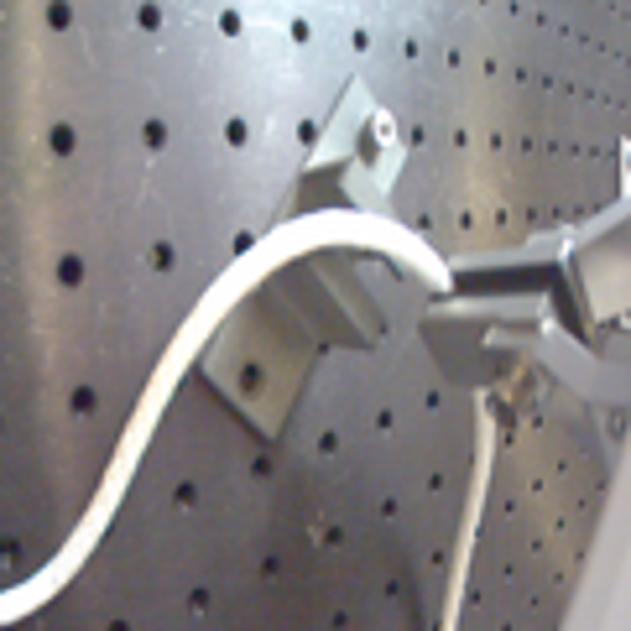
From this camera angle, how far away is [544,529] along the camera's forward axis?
25.2cm

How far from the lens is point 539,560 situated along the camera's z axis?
0.250 meters

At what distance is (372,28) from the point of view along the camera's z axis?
176 mm

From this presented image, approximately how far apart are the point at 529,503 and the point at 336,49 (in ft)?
0.582

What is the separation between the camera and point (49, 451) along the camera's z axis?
0.395ft

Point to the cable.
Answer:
(221, 294)

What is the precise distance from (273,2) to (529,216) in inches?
5.73

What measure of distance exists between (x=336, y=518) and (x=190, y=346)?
77mm

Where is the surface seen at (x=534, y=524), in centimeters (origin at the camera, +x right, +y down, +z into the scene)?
(10.6, 7.7, 24.5)

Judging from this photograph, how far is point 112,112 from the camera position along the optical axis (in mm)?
127

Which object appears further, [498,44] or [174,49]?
[498,44]

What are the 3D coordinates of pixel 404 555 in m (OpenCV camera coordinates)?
(0.032, 0.066, 0.191)

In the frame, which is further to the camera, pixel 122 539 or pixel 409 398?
pixel 409 398

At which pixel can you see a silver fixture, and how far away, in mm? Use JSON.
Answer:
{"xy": [325, 289], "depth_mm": 134}

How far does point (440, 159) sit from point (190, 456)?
12.0 cm

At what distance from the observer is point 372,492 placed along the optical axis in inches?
7.13

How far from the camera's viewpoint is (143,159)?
13.3cm

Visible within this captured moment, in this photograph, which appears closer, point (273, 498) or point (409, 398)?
point (273, 498)

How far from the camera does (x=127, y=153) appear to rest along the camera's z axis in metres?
0.130
